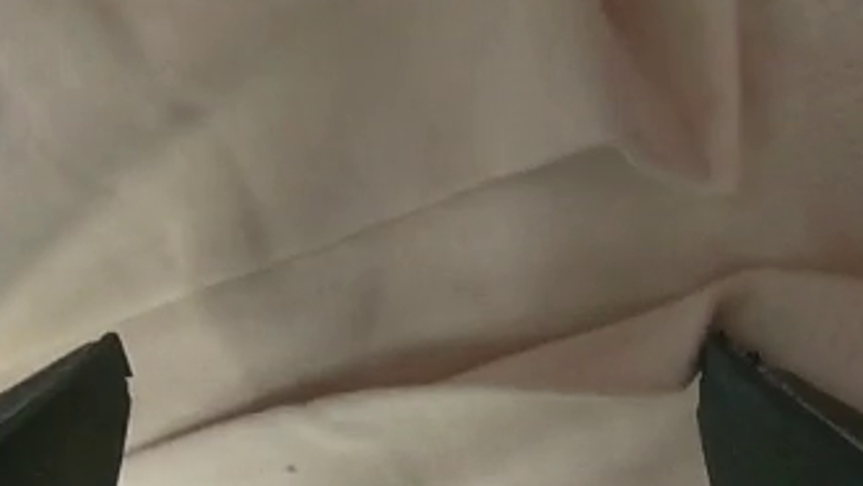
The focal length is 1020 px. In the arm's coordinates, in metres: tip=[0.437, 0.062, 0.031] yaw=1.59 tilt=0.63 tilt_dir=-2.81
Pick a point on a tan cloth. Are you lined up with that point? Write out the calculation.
Tan cloth: at (404, 11)
Where the gripper would land, going straight down: (434, 329)
Offset right in the picture: about -0.004 m
Offset up in the picture: about 0.050 m
Picture right, in the arm's axes = (cos(yaw), sin(yaw)) = (cos(1.59), sin(1.59)) = (-0.019, 1.000)
Picture up, in the arm's axes = (-sin(yaw), cos(yaw)) = (-1.000, -0.019)
Move = offset right * picture right + offset up * picture up = -0.004 * (-0.019, 1.000) + 0.050 * (-1.000, -0.019) = (-0.050, -0.005) m
New position = tip + move = (0.437, 0.062) + (-0.050, -0.005) = (0.387, 0.057) m
Length of the move = sqrt((-0.050)^2 + (-0.005)^2) = 0.050 m
Lined up (within 0.02 m)? 0.050 >= 0.02, so no
